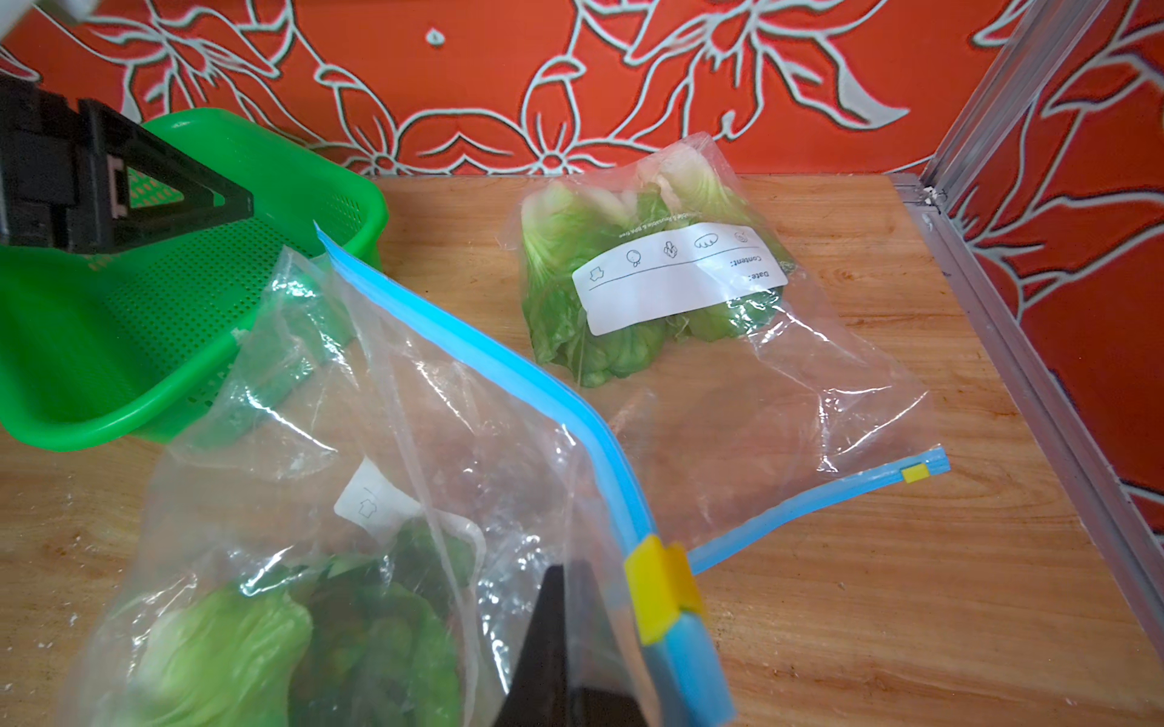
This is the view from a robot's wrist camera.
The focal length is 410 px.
**Horizontally in the camera view, the space between the white label near column 676, row 271 and the blue zip strip near column 883, row 475 lies on which side of the white label near column 676, row 271, left or right?**
Right

**Counting items across the picture from one side, which side, left or right, should you count from for the blue zip strip near column 883, row 475 to be counted before the white label near column 676, row 271?**
Right

